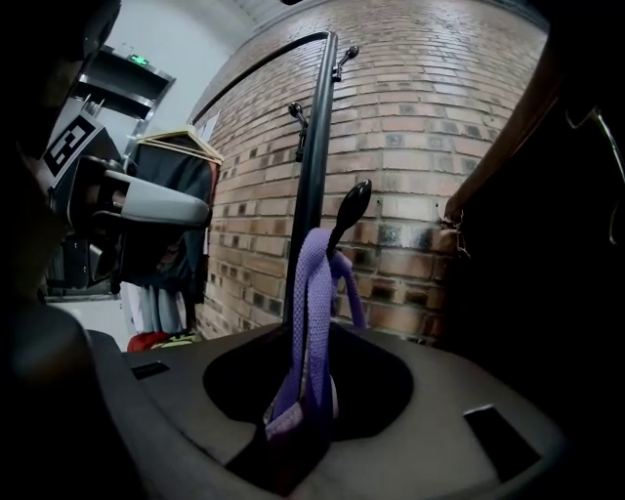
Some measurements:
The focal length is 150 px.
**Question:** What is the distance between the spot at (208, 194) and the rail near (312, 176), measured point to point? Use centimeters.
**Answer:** approximately 68.9 cm

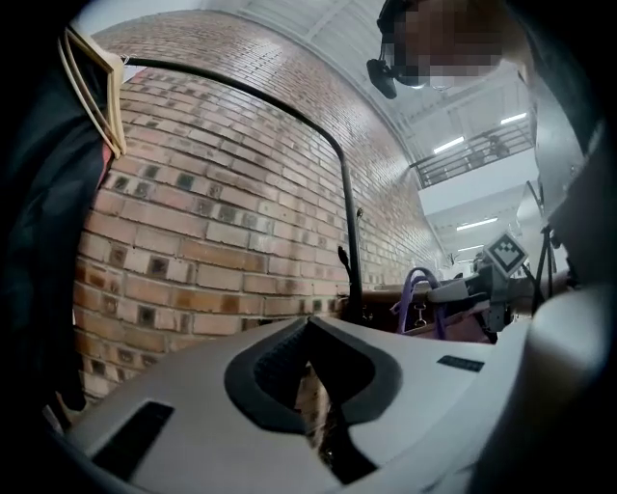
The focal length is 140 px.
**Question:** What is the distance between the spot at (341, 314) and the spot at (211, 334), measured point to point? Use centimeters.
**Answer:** approximately 48.5 cm

